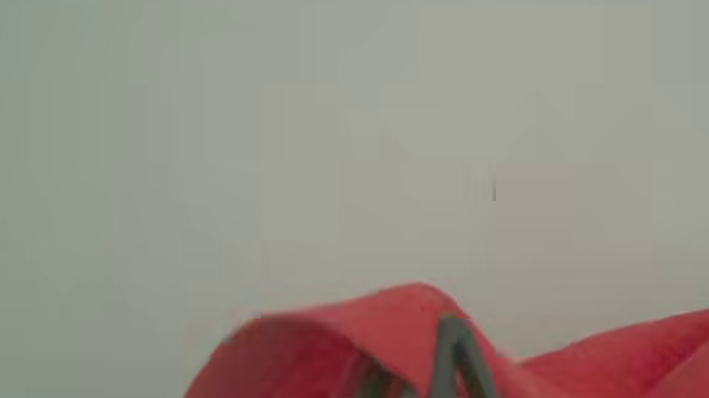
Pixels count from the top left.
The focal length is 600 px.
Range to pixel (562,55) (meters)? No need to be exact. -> 0.32 m.
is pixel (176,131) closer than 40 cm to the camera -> Yes.
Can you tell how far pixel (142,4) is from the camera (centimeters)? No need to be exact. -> 28 cm.
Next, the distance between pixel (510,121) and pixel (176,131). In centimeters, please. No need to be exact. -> 17 cm.
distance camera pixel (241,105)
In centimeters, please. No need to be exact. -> 30 cm.
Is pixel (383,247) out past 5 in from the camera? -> Yes.
